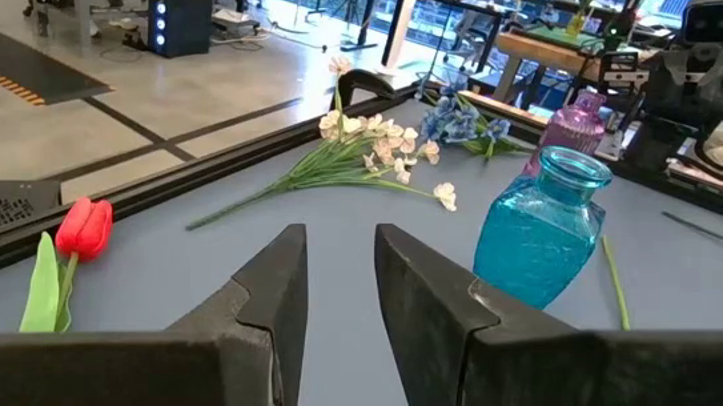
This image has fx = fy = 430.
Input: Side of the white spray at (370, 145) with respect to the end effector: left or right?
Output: To center on the white spray at (370, 145), the arm must translate right.
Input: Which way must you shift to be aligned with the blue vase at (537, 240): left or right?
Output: In the photo, the blue vase at (537, 240) is found to the right of the gripper.
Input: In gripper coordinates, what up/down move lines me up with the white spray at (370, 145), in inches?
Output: The up/down offset of the white spray at (370, 145) from the tool axis, in the gripper's own frame, is 3.7 inches down.
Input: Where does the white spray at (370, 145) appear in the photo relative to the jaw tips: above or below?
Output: In the photo, the white spray at (370, 145) is above the jaw tips.
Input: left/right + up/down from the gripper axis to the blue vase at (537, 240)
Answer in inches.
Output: The alignment correction needed for the blue vase at (537, 240) in the gripper frame is 5.9 inches right and 3.5 inches down.
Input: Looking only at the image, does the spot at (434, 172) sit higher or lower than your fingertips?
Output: In the image, the spot at (434, 172) appears higher than the fingertips.
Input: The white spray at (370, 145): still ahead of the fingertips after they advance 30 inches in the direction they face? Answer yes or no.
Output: no
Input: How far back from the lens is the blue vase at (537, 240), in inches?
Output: The distance between the lens and the blue vase at (537, 240) is 11.5 inches.
